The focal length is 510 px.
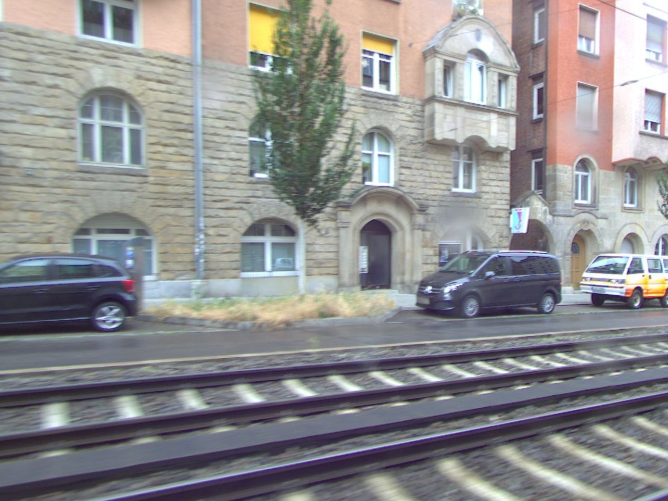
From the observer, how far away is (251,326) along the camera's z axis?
36.2 feet

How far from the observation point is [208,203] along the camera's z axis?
615 inches

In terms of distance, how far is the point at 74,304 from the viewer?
9.92 m

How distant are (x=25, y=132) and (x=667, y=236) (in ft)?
98.6

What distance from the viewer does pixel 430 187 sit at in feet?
64.3

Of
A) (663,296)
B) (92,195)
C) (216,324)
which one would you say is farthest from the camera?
(663,296)

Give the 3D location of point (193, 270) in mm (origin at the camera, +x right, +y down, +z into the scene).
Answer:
(-4137, 565, 15385)

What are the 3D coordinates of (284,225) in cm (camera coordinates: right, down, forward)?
(-197, -95, 2085)

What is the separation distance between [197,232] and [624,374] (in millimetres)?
12037

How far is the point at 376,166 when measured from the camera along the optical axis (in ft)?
62.3

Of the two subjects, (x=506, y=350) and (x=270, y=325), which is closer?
(x=506, y=350)

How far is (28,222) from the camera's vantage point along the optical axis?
13490 mm

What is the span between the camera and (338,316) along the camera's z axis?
12244 millimetres

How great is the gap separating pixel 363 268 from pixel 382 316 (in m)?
6.00

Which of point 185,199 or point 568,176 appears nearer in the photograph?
point 185,199

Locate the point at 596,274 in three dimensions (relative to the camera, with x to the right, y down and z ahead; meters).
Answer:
(9.65, 0.85, 18.36)

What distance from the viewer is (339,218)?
17.5 meters

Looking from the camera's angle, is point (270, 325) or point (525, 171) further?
point (525, 171)

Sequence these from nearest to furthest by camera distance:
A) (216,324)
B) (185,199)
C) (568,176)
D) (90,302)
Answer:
(90,302) → (216,324) → (185,199) → (568,176)

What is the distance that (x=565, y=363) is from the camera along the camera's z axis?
7.14 m

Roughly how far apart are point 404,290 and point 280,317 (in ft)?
25.2

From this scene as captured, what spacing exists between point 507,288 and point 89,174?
1217cm

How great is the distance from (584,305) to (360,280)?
778cm
